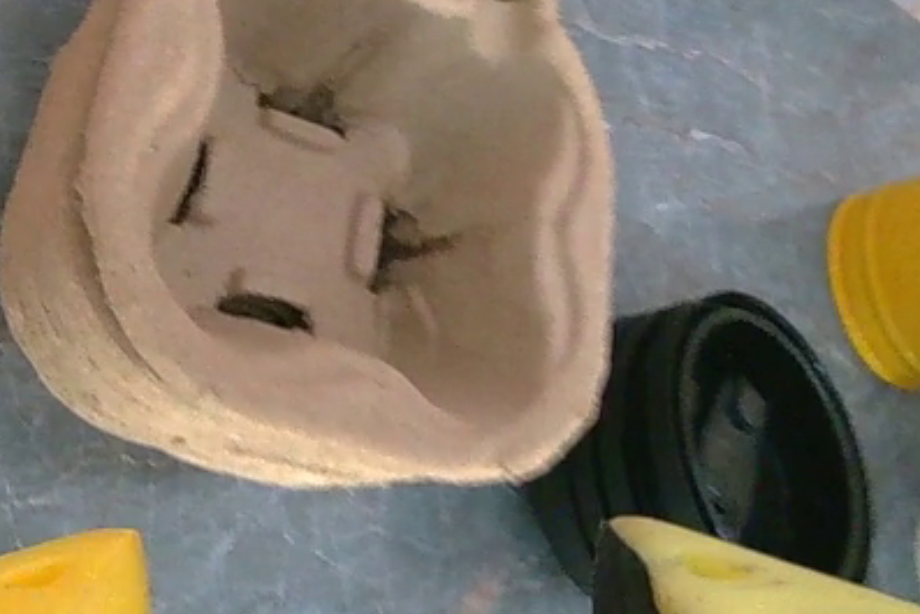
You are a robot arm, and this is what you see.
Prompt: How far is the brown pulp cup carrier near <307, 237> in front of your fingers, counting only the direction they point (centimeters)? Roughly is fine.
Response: 11 centimeters

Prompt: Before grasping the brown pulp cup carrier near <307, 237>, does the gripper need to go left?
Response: yes

